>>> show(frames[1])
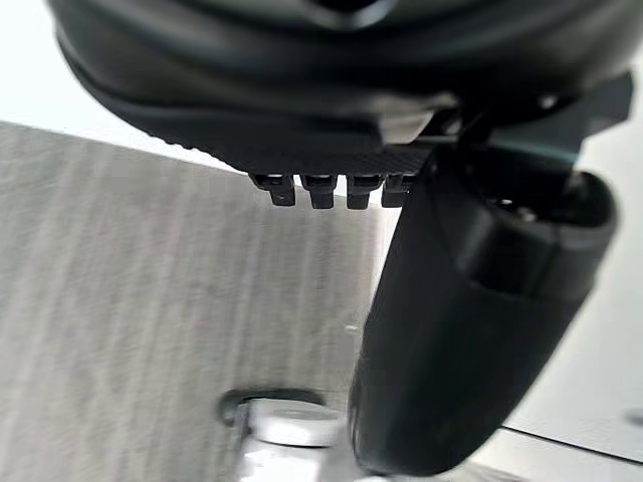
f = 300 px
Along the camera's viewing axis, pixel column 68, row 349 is 19.4 inches out.
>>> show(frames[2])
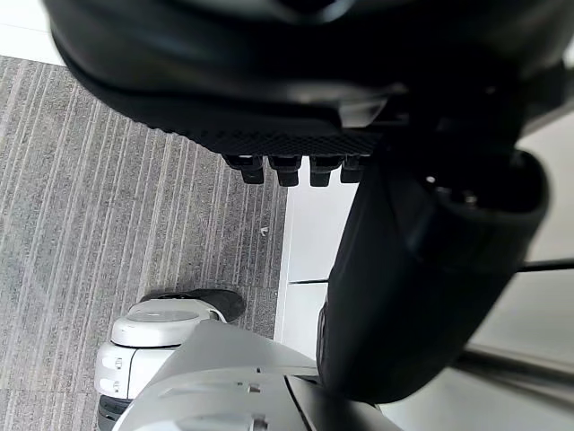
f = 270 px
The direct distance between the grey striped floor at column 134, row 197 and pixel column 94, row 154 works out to 4.7 inches.
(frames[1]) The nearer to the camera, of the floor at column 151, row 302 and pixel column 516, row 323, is pixel column 516, row 323.
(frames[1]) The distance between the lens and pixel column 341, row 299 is 25.2 inches.
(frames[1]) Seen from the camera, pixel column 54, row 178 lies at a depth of 21.3 inches.
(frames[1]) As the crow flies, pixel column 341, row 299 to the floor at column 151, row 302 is 14.2 inches.
